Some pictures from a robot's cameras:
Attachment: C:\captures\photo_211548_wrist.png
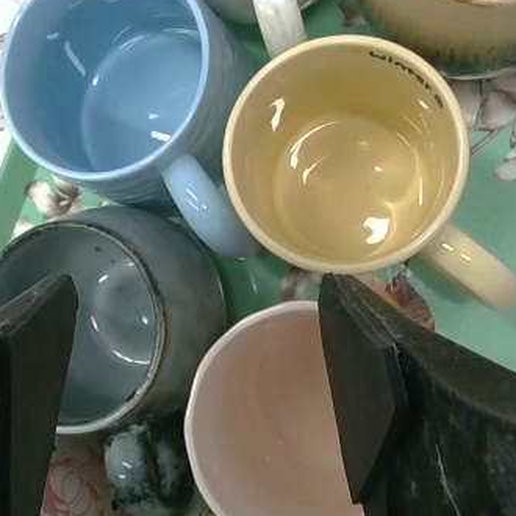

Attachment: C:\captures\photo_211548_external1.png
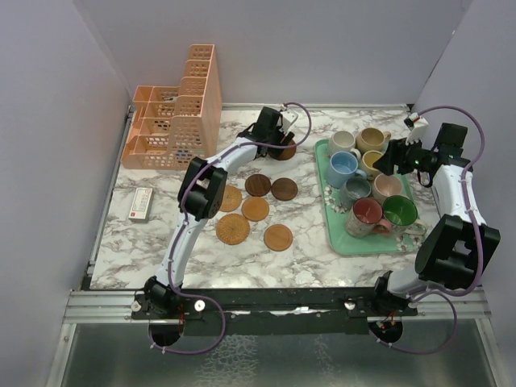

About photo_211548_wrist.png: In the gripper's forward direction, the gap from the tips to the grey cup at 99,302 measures 8.2 centimeters.
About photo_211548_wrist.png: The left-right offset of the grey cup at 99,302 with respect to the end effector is 5.5 centimeters left.
